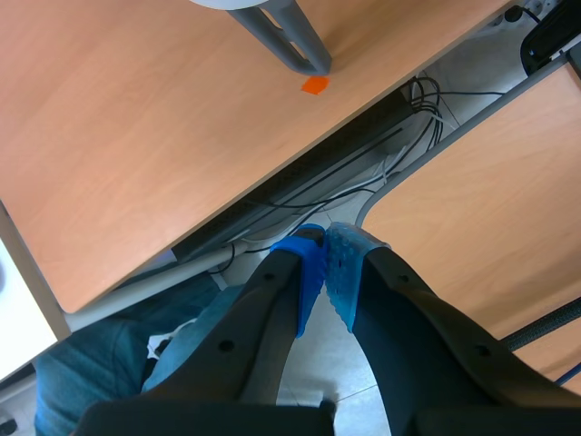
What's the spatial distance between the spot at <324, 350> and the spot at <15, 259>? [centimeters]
88.4
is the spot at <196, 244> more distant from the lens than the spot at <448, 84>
No.
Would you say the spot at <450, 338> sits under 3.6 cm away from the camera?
No.
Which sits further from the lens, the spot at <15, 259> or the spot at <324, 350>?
spot at <324, 350>
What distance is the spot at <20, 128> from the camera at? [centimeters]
49.9
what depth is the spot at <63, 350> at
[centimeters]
80.0
